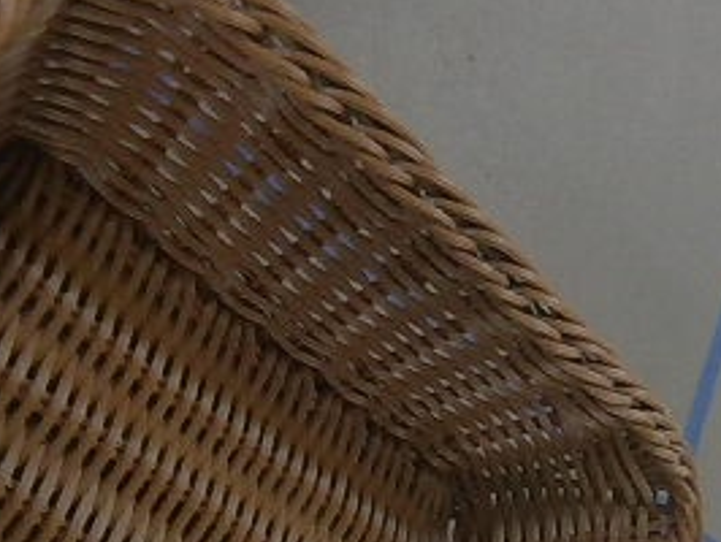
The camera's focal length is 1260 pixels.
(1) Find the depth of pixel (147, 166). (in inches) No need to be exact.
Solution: 11 in
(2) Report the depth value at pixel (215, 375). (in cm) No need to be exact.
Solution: 31 cm
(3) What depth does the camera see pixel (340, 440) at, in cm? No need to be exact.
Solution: 33 cm
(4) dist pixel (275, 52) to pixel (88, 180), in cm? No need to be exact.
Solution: 6 cm
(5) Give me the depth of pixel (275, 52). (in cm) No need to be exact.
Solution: 26 cm
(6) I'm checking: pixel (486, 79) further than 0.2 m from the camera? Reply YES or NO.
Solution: YES
